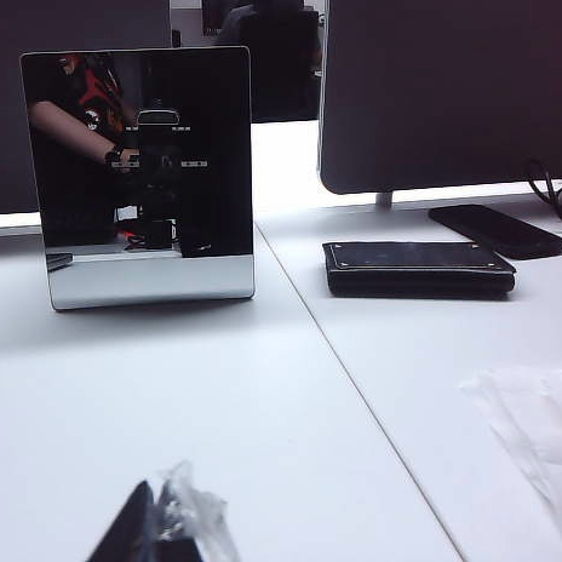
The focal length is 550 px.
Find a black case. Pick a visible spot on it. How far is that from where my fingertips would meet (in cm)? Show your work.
Where the fingertips would meet: at (156, 483), depth ≈ 9.6 cm
Black case: at (363, 268), depth ≈ 54.5 cm
Forward = object depth - fingertip depth = 54.5 - 9.6 = 44.9 cm
Right of the fingertips ≈ 16.3 cm
Down from the fingertips ≈ -3.8 cm
Total distance = √(forward² + right² + down²) = √(44.9² + 16.3² + (-3.8)²) = 47.9 cm
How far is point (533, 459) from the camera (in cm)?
33.5
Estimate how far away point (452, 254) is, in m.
0.568
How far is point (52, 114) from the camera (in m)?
0.477
